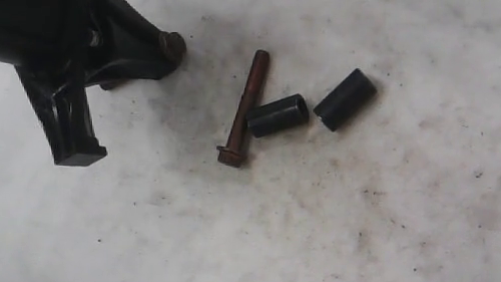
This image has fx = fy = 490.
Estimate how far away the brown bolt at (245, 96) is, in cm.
30.4
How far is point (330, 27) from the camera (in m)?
0.29
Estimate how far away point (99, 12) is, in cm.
26.6
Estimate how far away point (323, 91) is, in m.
0.29
